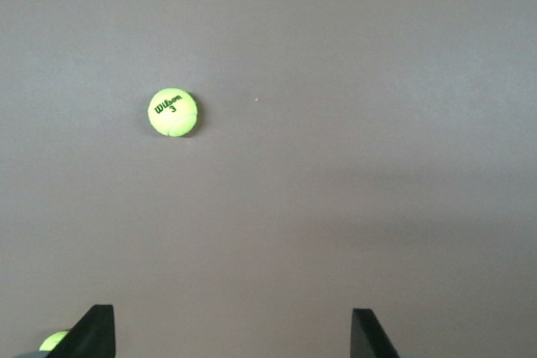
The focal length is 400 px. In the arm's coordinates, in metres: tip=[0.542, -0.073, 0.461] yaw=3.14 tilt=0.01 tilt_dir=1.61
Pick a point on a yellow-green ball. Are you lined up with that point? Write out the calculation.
Yellow-green ball: at (173, 109)
Where the gripper would land: (252, 189)
Offset right in the image ≈ -0.104 m
Offset up in the image ≈ 0.122 m
Image right, in the arm's axes = (cos(yaw), sin(yaw)) = (cos(3.14), sin(3.14)) = (-1.000, 0.002)
Image up, in the arm's axes = (-sin(yaw), cos(yaw)) = (-0.002, -1.000)
Move = offset right · image right + offset up · image up = -0.104 · (-1.000, 0.002) + 0.122 · (-0.002, -1.000) = (0.104, -0.122) m
Goal = tip + move = (0.542, -0.073) + (0.104, -0.122) = (0.646, -0.195) m
Distance to move = √(0.104² + (-0.122)²) = 0.160 m
Lined up (within 0.02 m)? 0.160 ≥ 0.02, so no
